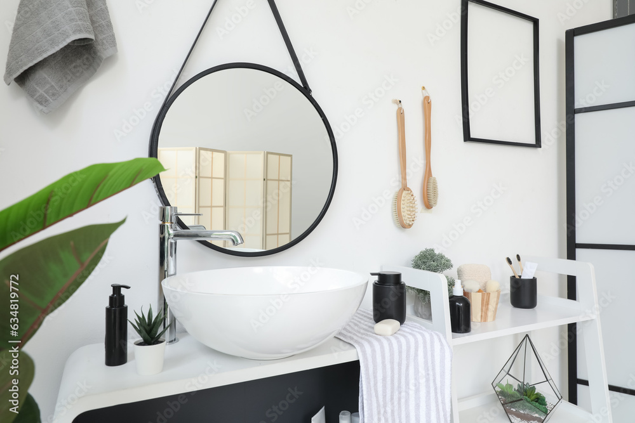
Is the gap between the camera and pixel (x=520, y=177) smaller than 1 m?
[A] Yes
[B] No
B
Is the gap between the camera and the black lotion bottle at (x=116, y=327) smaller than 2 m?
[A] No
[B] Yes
B
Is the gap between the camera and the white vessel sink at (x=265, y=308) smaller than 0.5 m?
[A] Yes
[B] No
B
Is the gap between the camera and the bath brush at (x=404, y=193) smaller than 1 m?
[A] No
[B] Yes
A
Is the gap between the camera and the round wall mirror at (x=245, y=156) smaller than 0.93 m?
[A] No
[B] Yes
A
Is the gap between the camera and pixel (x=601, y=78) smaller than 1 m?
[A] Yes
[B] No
B
